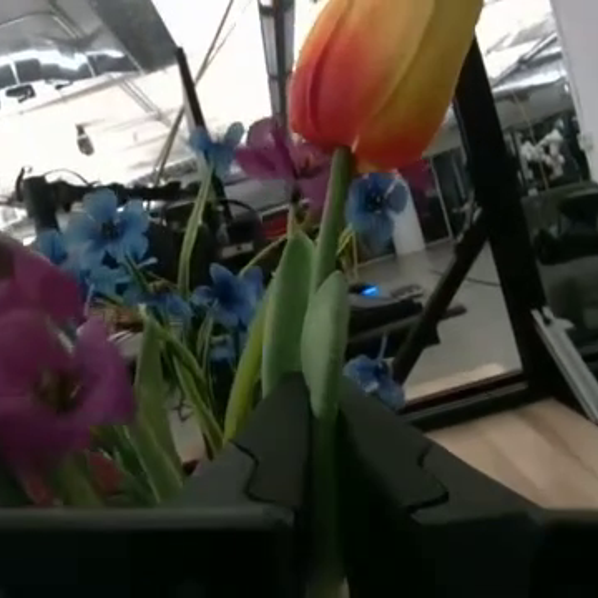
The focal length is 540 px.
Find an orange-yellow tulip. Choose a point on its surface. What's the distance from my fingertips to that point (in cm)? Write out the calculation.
Where the fingertips would meet: at (317, 398), depth ≈ 11.0 cm
Orange-yellow tulip: at (386, 47), depth ≈ 9.8 cm
Forward = object depth - fingertip depth = 9.8 - 11.0 = -1.2 cm
Right of the fingertips ≈ 1.2 cm
Down from the fingertips ≈ -6.6 cm
Total distance = √(forward² + right² + down²) = √((-1.2)² + 1.2² + (-6.6)²) = 6.8 cm
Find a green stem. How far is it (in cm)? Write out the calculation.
Pixel: (341, 175)
Edges: (320, 286), (346, 149)
Span in pixels = √((346 - 320)² + (286 - 149)²) = 139 px
Real span ≈ 2.7 cm
Depth = focal length · real span / span in pixels = 540 · 2.7 / 139 = 10.5 cm
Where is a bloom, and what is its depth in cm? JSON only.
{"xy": [379, 200], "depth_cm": 24.5}
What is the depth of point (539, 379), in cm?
65.0
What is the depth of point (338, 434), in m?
0.085
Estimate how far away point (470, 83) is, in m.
0.640
